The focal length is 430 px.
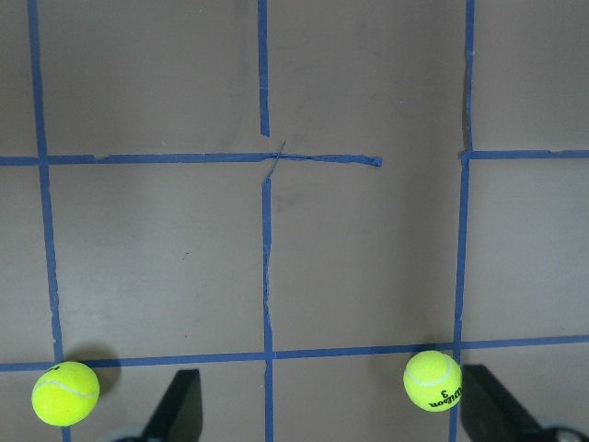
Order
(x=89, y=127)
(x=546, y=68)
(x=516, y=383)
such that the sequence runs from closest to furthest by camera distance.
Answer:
(x=89, y=127), (x=546, y=68), (x=516, y=383)

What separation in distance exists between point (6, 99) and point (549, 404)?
0.763 metres

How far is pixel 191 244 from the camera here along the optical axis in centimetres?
49.8

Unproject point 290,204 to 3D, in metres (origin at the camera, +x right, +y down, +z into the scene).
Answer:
(-0.006, -0.021, 0.501)

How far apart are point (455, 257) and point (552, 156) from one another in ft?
0.560

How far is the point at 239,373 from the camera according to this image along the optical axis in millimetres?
527

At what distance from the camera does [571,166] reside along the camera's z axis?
0.525m

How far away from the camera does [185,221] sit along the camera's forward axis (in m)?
0.493

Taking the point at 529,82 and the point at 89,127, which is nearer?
the point at 89,127

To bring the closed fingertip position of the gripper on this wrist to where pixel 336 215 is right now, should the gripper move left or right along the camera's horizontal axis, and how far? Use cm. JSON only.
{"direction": "right", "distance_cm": 3.6}

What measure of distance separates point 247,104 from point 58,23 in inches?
8.44

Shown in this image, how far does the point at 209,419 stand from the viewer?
1.745ft

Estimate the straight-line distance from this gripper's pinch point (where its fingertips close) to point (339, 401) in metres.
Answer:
0.421

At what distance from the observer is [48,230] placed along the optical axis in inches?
18.93

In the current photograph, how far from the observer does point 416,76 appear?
49.2cm

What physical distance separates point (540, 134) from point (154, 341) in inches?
20.76

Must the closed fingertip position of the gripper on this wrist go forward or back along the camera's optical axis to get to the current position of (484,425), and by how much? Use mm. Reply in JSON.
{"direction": "back", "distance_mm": 33}

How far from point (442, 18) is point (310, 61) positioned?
0.159m

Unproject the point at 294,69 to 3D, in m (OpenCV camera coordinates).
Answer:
(-0.001, -0.172, 0.480)

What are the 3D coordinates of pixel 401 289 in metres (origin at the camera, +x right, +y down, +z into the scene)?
(0.131, 0.083, 0.529)

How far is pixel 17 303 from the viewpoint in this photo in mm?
490

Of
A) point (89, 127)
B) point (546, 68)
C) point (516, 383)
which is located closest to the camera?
point (89, 127)

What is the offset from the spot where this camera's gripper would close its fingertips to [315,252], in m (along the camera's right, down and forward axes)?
(0.011, -0.022, 0.352)

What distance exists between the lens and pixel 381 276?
524 millimetres

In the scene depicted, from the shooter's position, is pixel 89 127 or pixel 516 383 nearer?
pixel 89 127

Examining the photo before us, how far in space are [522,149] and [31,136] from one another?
1.853 ft
